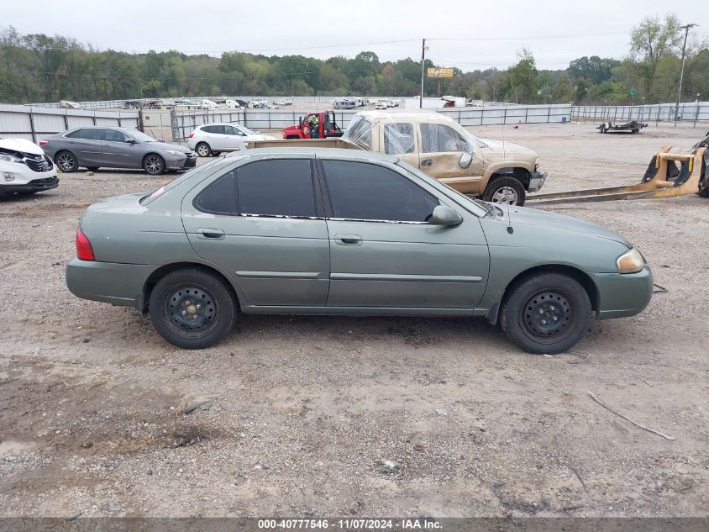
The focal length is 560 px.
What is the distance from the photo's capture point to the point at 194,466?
3191mm

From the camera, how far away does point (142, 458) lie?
3.26 metres

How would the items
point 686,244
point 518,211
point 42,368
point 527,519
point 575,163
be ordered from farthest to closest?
point 575,163
point 686,244
point 518,211
point 42,368
point 527,519

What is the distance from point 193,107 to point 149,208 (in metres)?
62.6

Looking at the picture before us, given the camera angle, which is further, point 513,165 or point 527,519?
point 513,165

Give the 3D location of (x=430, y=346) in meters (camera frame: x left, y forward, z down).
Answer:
(-0.66, 4.84, 0.70)

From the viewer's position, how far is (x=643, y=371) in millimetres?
4486

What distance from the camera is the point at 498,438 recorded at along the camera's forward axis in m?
3.50

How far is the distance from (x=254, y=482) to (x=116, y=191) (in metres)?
12.2

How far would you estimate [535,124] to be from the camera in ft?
163

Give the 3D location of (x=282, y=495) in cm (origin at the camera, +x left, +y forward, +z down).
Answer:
(38, 296, 122)

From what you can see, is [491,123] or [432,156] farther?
[491,123]

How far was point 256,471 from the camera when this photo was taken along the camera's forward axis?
3.15 m

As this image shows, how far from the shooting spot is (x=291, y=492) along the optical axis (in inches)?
118

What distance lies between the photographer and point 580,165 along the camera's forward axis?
19850 mm

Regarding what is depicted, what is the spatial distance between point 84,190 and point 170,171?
425cm

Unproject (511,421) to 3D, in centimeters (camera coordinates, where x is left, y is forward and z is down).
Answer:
(-103, 369, 103)

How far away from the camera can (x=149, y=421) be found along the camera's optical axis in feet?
11.9

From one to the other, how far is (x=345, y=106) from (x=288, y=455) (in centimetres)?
6905

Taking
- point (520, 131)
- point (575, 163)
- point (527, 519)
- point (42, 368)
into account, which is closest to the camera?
point (527, 519)

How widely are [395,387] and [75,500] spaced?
2.15 meters

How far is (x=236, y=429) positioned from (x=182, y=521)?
0.84 metres

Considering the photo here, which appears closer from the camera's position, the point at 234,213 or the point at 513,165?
the point at 234,213
